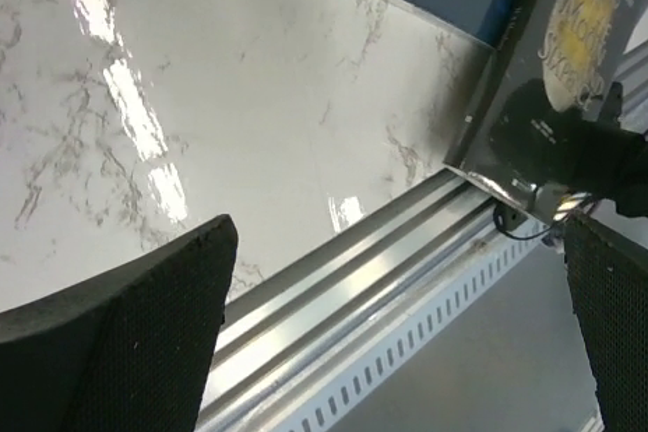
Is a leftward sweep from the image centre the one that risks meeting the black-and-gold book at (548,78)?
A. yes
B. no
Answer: B. no
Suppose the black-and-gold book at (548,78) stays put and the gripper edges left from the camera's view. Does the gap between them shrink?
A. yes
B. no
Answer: B. no
